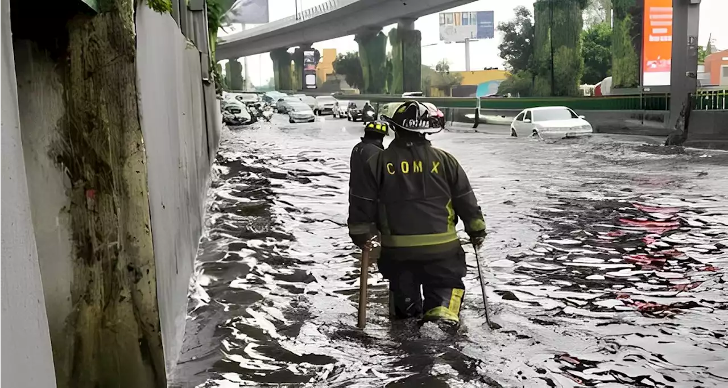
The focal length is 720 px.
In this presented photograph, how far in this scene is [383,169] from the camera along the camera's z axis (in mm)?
5168

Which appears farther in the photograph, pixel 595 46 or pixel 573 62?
pixel 595 46

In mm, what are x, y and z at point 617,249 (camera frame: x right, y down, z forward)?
(2899, 634, 8250)

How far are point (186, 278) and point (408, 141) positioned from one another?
2.41 meters

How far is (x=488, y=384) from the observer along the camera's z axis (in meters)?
4.35

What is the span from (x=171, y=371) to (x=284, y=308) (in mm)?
1745

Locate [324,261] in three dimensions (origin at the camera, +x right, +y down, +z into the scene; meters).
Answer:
(-0.44, 0.75, 8.06)

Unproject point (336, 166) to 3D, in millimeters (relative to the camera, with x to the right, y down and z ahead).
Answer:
(-716, -716, 19109)

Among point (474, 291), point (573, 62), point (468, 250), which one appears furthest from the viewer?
point (573, 62)

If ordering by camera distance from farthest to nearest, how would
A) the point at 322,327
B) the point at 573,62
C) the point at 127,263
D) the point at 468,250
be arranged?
the point at 573,62
the point at 468,250
the point at 322,327
the point at 127,263

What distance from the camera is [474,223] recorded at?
205 inches

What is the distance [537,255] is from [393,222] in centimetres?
352

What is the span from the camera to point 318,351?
5023 mm

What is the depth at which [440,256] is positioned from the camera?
16.6 ft

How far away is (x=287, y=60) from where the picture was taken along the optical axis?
231 feet

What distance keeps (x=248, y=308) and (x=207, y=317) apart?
0.40 metres

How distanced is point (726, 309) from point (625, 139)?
65.9ft

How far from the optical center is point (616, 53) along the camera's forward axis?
99.2 ft

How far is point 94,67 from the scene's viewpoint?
3674mm

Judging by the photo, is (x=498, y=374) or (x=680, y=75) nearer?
(x=498, y=374)

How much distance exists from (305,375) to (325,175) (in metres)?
12.5

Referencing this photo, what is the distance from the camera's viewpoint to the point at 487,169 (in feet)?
60.4
